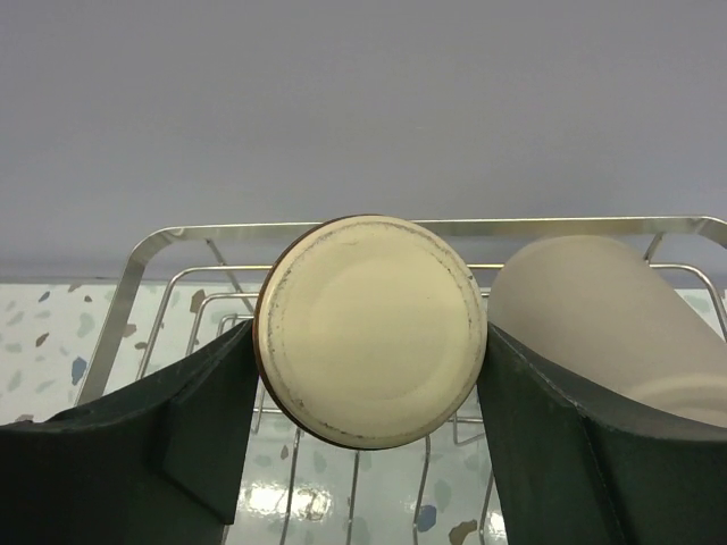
1. Camera directions only: what left/right, up/down and forward/back move takes the round cream-bottomed cup at <369, 324> to the taller tan cup at <592, 305>?
a: right: 8.0 cm, up: 0.2 cm and forward: 4.3 cm b: left: 8.0 cm, up: 0.2 cm and forward: 4.3 cm
a
2. Is the round cream-bottomed cup at <369, 324> more than 13 cm in width?
a: Yes b: No
b
